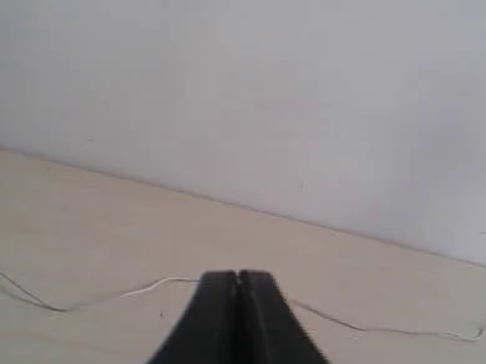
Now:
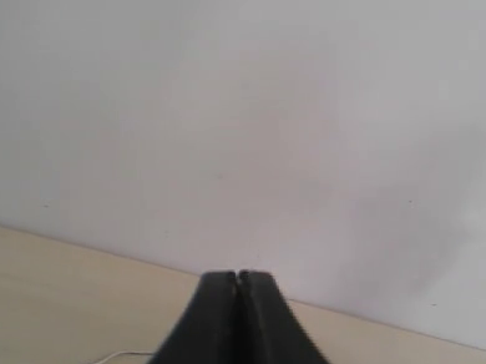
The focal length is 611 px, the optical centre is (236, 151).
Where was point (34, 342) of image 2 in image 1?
[84, 269]
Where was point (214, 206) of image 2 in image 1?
[256, 137]
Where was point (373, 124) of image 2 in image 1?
[420, 47]
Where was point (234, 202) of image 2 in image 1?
[276, 133]
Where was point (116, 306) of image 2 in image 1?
[161, 235]
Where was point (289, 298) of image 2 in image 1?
[332, 228]
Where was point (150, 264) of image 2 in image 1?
[192, 196]
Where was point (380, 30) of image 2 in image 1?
out of view
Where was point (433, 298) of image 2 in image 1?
[479, 226]
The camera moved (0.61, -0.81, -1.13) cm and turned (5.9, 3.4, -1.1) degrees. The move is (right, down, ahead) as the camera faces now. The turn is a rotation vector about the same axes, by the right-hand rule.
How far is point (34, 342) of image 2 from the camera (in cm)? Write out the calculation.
Same point in image 1: (84, 269)
Lens distortion: small
Corrected for the turn = (84, 269) rotated by (-5.9, -3.4, 1.1) degrees = (37, 335)
Shift in y = 335 − 342 = -7 px, too small to triangulate
Depth ≈ 51.4 cm
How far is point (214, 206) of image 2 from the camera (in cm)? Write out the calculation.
Same point in image 1: (256, 137)
Lens distortion: small
Corrected for the turn = (256, 137) rotated by (-5.9, -3.4, 1.1) degrees = (219, 200)
Shift in y = 200 − 206 = -6 px, too small to triangulate
Depth ≈ 70.1 cm
